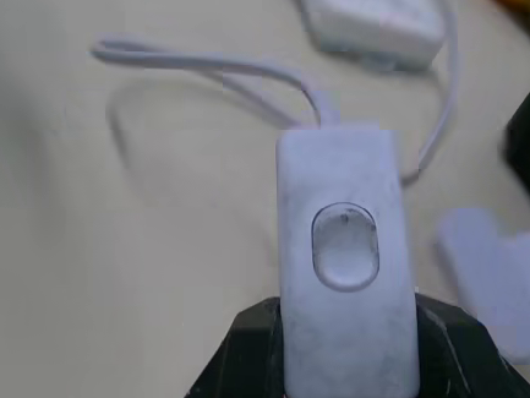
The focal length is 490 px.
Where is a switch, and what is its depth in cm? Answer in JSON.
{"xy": [344, 285], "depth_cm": 8.5}
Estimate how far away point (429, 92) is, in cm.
29.2
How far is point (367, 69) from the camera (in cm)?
28.1
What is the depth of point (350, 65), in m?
0.28
